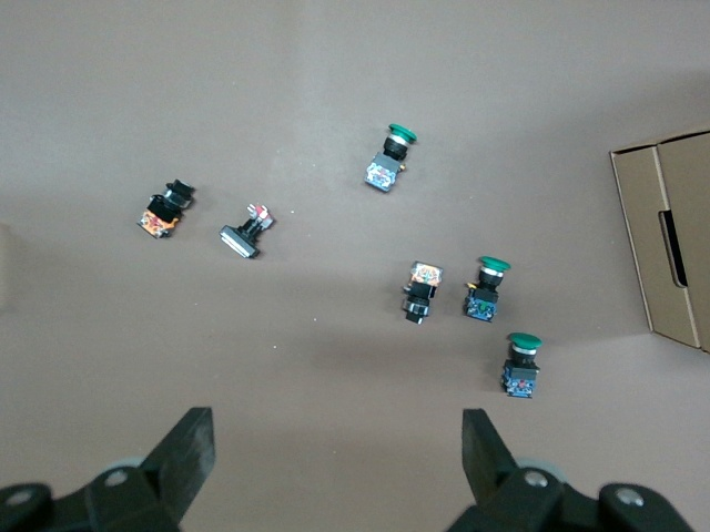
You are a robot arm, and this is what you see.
**how far apart the point at (689, 292) and the point at (97, 367)
(Unit: millimeters) Answer in a sentence.**
I'd say 749 millimetres.

**What is the true 3D distance from the point at (19, 433) to the point at (401, 487)? (Unit: millimeters) Tell me briefly.**
Around 553 millimetres.

**Report the depth value at the point at (591, 505). (Unit: millimeters) Tell me briefly.**
Approximately 101 millimetres.

**Please estimate how far the point at (80, 328) lies from the point at (206, 511). (Unit: millimeters) Tell me briefly.**
Straight line: 318 millimetres.

**What distance separates the point at (689, 292) from the camera? (Unit: millimeters) Answer in a sentence.**
It's roughly 465 millimetres from the lens.

